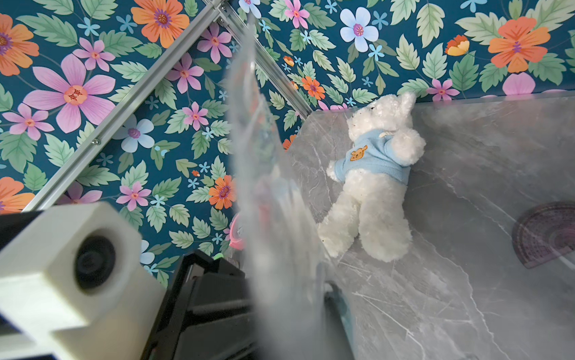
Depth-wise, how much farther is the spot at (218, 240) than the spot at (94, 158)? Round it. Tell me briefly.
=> Estimated 8 inches.
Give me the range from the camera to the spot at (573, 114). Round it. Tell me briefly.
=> It's 11 inches away.
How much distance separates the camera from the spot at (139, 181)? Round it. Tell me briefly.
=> That's 25 inches.
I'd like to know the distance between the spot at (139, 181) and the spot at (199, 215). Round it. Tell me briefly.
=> ~7 inches
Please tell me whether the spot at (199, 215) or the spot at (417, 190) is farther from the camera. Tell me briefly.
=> It's the spot at (199, 215).
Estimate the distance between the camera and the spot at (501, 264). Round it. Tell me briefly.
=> Roughly 10 inches.
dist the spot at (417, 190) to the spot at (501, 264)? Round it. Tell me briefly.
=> That's roughly 6 inches.
